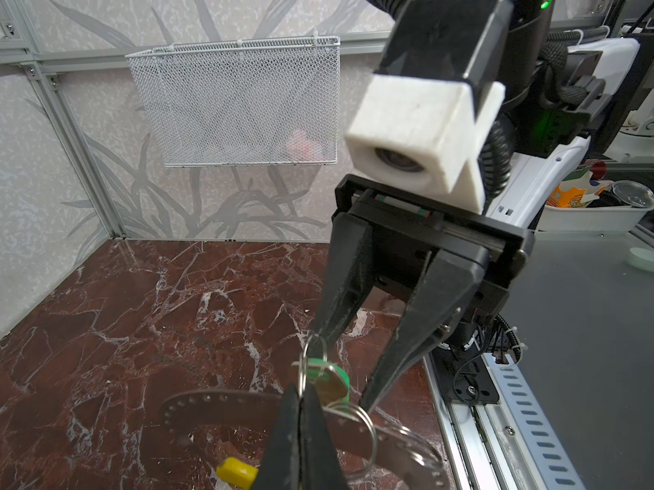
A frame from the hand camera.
The photo places the spot at pixel (202, 85) at a depth of 20.1in.
In the real scene, the spot at pixel (433, 285) and the spot at pixel (611, 389) are separated by 18.1in, point to point.
Measured from the camera, the spot at pixel (386, 276) is 7.2in away.
Relative to the camera, the spot at pixel (334, 272) sits at a depth of 5.8in.
Along the camera's viewing axis, the spot at pixel (611, 389) is 16.0in out.
The offset in depth of the spot at pixel (519, 185) relative to the spot at pixel (433, 285) is 3.3in.
From the viewpoint of this photo, the spot at pixel (537, 375) is 16.5in away.
